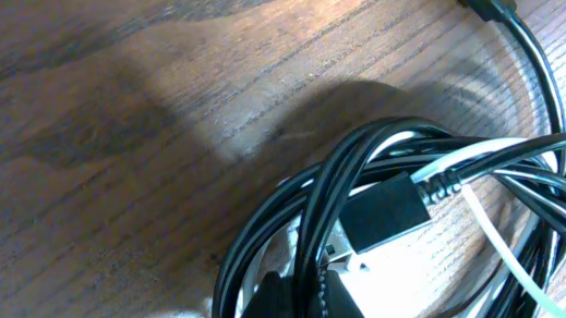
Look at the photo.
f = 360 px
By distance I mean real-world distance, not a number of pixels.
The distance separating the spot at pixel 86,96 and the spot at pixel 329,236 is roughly 6.4 centimeters.
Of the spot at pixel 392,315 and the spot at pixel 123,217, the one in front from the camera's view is the spot at pixel 123,217.
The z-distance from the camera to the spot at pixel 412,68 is 10.7 centimeters.
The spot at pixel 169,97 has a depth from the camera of 8.5 centimeters.
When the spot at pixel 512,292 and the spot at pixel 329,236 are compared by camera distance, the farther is the spot at pixel 512,292.
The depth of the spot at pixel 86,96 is 7.9 centimeters.
